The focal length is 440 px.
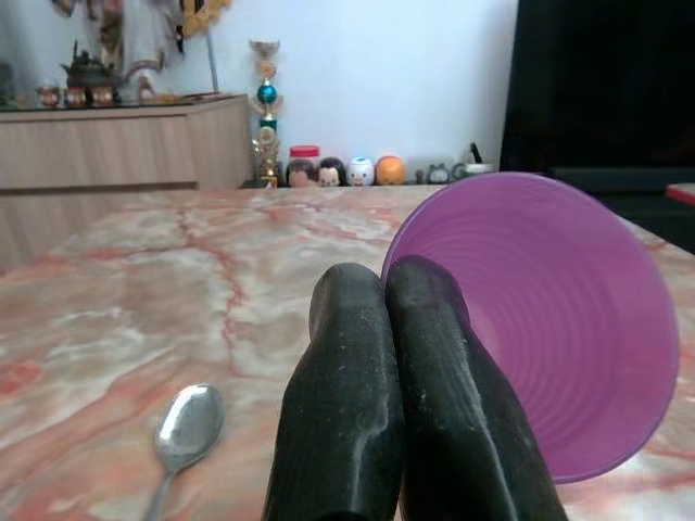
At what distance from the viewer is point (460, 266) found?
0.490 feet

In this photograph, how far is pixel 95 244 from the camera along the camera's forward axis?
0.644 m

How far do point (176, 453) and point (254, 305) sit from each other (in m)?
0.200

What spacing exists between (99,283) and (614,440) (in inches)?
21.58

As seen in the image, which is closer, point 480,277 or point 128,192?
point 480,277

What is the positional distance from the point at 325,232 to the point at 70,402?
1.334 feet

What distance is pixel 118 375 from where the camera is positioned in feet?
1.160

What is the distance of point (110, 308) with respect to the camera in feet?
1.504

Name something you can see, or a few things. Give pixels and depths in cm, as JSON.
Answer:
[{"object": "metal spoon", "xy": [187, 429], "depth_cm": 28.0}, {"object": "bowl", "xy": [554, 327], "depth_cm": 13.8}]

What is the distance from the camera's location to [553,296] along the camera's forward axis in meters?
0.138

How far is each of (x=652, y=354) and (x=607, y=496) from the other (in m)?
0.184

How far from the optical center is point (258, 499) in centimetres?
24.5

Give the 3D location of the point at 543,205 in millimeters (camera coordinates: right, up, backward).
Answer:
(54, 16, -124)

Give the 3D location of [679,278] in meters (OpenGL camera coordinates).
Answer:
(0.371, -0.017, -0.493)

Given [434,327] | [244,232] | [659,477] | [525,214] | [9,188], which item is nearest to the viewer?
[434,327]

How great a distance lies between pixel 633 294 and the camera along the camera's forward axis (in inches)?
4.50

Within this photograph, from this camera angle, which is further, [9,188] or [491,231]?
[9,188]

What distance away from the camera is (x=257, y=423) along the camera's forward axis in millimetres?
299
